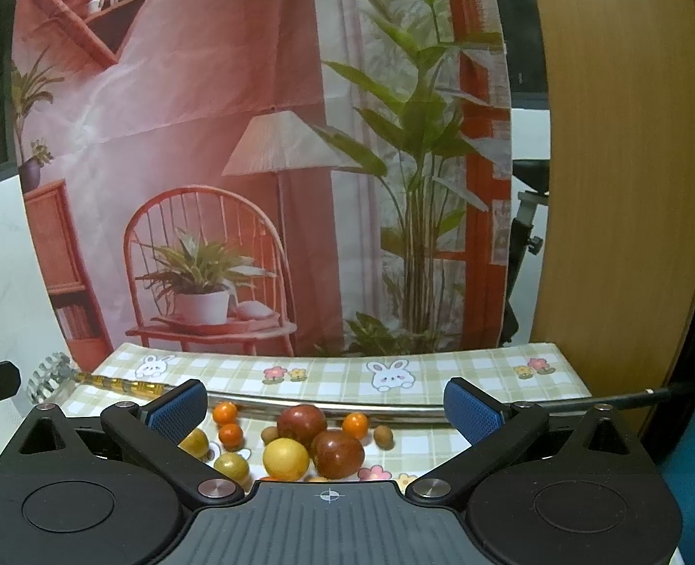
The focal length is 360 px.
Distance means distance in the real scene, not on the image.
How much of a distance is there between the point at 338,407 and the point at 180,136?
634mm

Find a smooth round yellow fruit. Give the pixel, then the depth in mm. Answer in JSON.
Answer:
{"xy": [286, 458], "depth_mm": 394}

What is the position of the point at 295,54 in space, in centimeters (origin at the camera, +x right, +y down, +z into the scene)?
(-9.8, -46.3, 63.3)

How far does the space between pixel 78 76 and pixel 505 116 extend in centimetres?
100.3

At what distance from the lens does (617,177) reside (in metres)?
0.444

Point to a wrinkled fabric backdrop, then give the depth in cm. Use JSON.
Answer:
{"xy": [224, 100], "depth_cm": 66.3}

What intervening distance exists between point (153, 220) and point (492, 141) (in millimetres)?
776

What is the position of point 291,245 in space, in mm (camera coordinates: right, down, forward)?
(-122, -82, 788)

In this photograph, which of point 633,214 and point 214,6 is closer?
point 633,214

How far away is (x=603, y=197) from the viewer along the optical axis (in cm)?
47.7

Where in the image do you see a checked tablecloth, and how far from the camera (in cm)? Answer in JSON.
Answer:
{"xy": [440, 368], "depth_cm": 61.5}

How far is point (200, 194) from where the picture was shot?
0.737m

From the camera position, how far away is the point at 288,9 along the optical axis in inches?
23.34

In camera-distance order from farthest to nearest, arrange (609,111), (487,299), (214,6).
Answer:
(487,299) > (214,6) > (609,111)

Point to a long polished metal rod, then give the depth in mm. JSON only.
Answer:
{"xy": [343, 405], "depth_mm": 501}

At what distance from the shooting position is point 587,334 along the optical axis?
552 millimetres

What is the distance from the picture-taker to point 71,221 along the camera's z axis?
0.739 m

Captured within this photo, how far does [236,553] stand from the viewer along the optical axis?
40mm

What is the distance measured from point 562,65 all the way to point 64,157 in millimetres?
1111

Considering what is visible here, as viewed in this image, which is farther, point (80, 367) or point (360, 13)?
point (80, 367)

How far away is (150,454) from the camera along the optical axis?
0.062 meters
